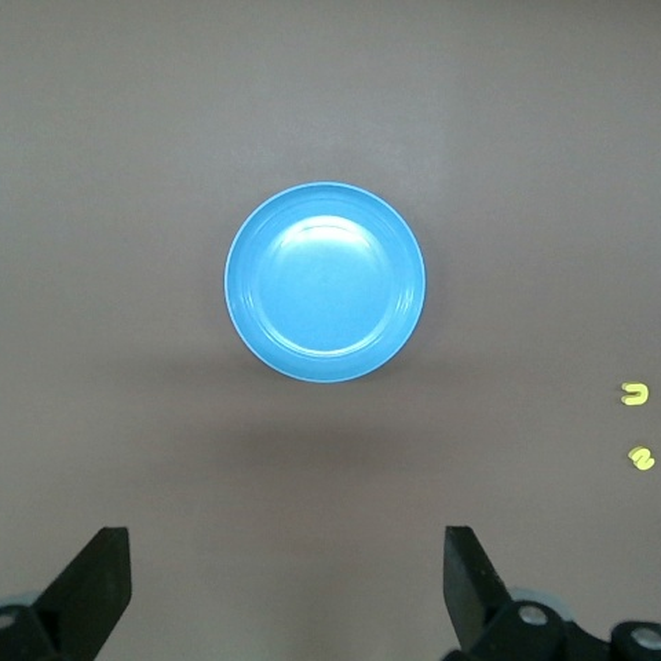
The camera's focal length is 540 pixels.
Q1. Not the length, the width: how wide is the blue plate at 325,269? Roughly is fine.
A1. 20 cm

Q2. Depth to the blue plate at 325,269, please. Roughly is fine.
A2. 54 cm

